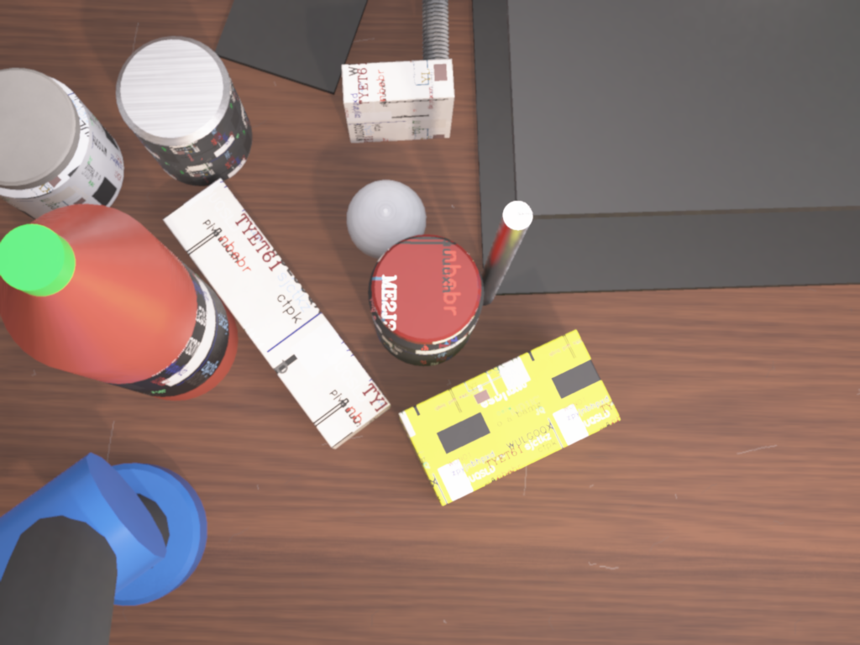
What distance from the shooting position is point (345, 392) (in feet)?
2.480

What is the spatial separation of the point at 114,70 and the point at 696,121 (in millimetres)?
465

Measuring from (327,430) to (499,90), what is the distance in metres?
0.283

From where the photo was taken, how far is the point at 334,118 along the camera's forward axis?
0.820m

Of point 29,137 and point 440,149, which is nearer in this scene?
point 29,137

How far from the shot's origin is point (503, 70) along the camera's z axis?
817 mm

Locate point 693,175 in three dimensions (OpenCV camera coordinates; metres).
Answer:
(0.134, -0.074, 0.555)

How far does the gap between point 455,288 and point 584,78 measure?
0.165 m

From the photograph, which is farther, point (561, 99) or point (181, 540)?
point (181, 540)

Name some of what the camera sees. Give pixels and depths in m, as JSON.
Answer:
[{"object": "can", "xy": [185, 110], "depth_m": 0.705}]

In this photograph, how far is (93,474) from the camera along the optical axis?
1.952 feet

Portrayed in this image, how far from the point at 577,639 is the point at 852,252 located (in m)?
0.345

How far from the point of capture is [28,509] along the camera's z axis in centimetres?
59.2

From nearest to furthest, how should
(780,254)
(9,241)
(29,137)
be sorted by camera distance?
(9,241) < (29,137) < (780,254)

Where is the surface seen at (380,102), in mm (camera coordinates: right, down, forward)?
(-33, -147, 733)

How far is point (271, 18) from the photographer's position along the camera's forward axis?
0.823 meters

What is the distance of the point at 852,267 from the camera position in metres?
0.802

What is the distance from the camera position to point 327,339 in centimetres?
76.1
